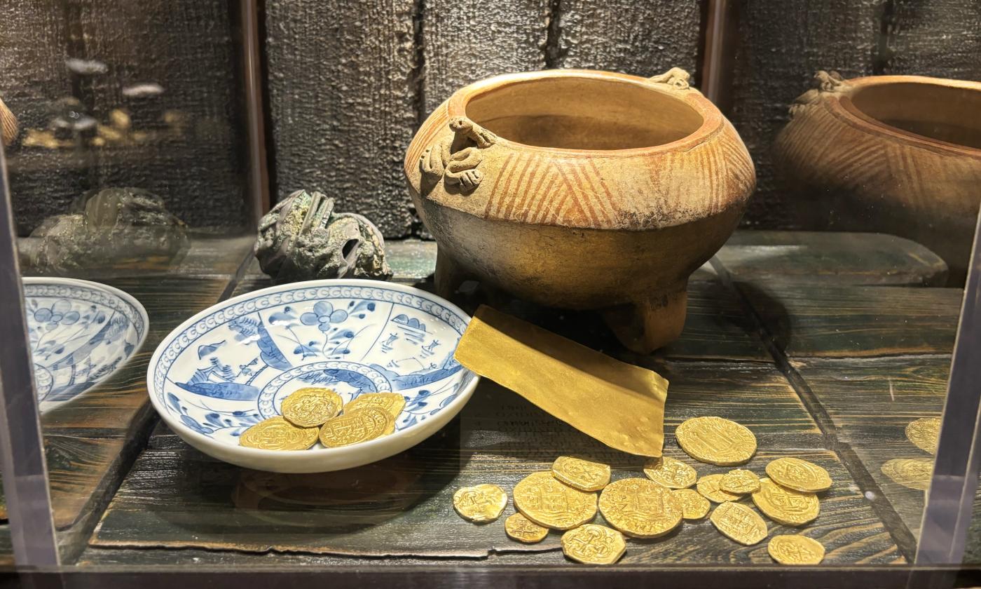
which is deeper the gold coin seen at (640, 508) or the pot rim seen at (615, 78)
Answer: The pot rim
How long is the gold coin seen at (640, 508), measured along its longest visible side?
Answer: About 0.038 metres
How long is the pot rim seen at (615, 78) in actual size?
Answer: About 0.147 metres
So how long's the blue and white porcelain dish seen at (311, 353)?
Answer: About 0.160 metres
